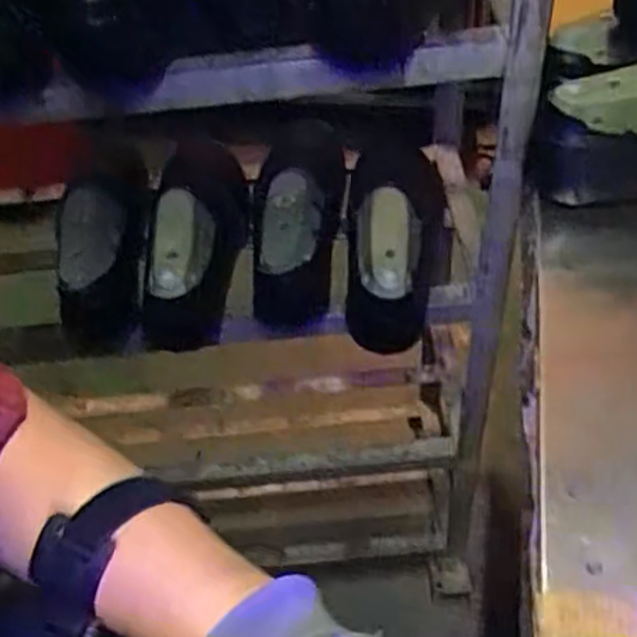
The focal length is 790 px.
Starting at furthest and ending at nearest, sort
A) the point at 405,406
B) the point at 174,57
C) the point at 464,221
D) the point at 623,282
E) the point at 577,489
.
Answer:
the point at 405,406 → the point at 464,221 → the point at 623,282 → the point at 174,57 → the point at 577,489

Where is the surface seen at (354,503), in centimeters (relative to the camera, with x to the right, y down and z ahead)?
(5.6, 28.6, 121.1)

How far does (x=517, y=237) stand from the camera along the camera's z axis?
2.197 ft

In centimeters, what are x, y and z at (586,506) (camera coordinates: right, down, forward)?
(14.1, 9.9, 41.0)

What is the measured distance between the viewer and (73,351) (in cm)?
74.4

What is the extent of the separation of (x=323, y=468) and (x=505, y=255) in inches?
13.39

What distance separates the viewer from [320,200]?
71.2cm

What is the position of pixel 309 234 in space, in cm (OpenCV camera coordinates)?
(-0.8, -7.3, 68.8)

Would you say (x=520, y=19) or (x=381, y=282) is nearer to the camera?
(x=520, y=19)

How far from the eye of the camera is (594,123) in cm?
55.3

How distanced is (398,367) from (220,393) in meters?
0.22

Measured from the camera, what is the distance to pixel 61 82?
521mm

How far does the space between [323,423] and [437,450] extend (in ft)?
1.08

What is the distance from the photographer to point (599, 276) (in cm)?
65.2

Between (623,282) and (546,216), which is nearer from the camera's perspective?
(546,216)

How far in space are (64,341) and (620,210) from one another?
499 millimetres

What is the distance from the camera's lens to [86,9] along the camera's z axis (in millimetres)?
500

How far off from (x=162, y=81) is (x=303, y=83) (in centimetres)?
9.5

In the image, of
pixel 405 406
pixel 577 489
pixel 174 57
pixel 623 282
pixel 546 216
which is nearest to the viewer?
pixel 577 489

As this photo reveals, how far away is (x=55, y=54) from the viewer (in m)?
0.51

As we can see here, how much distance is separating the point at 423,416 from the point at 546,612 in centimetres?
83.4

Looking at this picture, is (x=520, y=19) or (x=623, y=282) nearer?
(x=520, y=19)

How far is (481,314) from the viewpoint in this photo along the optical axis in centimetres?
73.5
